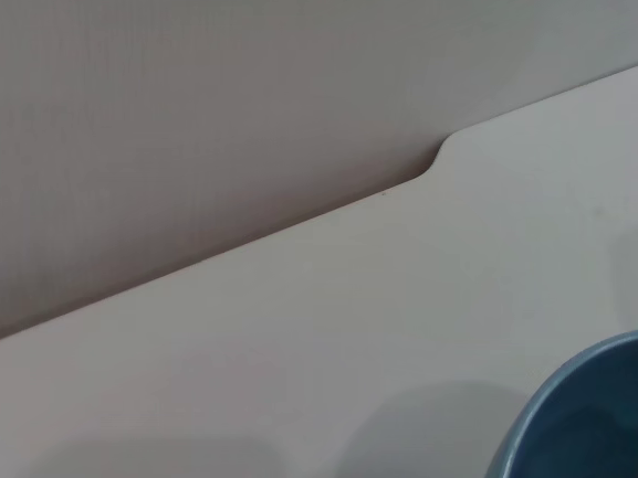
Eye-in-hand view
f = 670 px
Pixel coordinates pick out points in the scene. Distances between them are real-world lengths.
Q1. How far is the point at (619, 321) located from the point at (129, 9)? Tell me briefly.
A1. Looks like 12in.

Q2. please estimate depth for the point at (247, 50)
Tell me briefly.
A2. Roughly 12in.

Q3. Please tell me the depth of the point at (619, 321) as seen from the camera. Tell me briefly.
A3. I'd estimate 15in.

